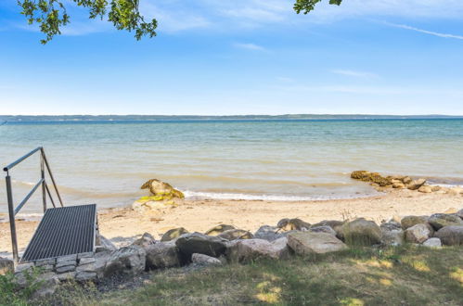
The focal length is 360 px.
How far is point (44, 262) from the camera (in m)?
4.293
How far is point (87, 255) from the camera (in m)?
4.504
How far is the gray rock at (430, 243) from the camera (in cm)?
536.7
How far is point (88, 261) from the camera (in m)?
4.416
